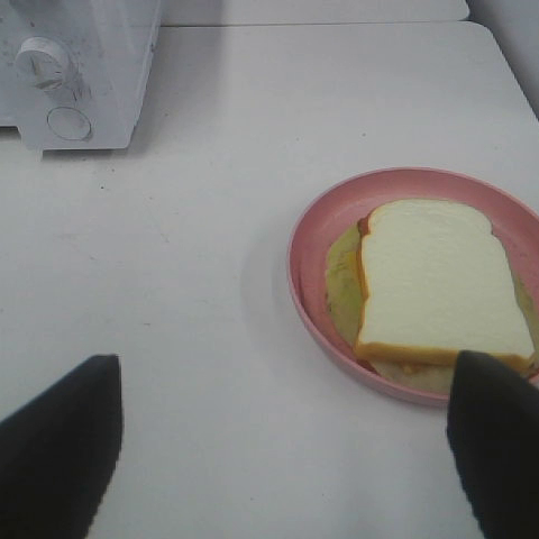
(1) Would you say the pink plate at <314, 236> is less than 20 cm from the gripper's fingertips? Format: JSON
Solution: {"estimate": false}
